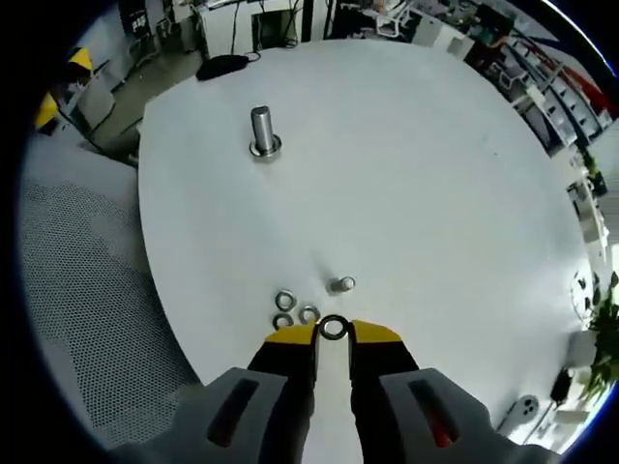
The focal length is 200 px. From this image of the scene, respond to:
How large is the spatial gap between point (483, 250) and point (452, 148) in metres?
0.170

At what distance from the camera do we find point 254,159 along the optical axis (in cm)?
21.9

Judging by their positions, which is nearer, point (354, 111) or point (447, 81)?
point (354, 111)

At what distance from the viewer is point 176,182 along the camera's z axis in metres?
0.201

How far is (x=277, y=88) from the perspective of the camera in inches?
10.48

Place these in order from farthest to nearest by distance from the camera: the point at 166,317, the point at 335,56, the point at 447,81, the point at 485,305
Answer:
the point at 447,81 > the point at 335,56 > the point at 485,305 > the point at 166,317

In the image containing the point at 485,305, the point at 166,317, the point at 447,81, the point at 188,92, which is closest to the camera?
the point at 166,317

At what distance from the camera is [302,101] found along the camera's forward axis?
0.259 m

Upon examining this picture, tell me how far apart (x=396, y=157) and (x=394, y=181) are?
0.132ft

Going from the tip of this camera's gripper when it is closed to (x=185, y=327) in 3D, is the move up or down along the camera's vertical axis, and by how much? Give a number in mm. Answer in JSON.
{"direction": "down", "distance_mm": 40}

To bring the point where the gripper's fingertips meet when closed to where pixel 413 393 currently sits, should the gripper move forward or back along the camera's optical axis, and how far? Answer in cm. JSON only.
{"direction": "back", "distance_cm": 8.2}

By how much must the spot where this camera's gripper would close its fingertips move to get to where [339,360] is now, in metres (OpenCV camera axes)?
(0.003, 0.064, 0.038)

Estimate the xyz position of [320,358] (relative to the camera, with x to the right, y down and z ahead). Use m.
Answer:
(-0.004, 0.116, 0.164)

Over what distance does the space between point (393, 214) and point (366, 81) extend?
0.889ft

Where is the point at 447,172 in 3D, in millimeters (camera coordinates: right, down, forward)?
(176, -87, 249)

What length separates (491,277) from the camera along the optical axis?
0.208 meters

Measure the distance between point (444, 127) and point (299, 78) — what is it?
0.269 meters

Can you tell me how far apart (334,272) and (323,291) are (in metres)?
0.021

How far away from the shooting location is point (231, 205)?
0.199 metres

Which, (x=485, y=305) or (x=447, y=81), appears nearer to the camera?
(x=485, y=305)

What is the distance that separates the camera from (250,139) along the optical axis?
228 mm

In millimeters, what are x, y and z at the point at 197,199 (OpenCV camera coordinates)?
(-143, -37, 197)

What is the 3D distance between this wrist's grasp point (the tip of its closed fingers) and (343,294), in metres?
0.058

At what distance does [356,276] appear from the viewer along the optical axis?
19.1cm

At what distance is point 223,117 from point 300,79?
148 millimetres

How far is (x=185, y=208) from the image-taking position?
0.192 meters

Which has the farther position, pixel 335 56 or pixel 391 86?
pixel 335 56
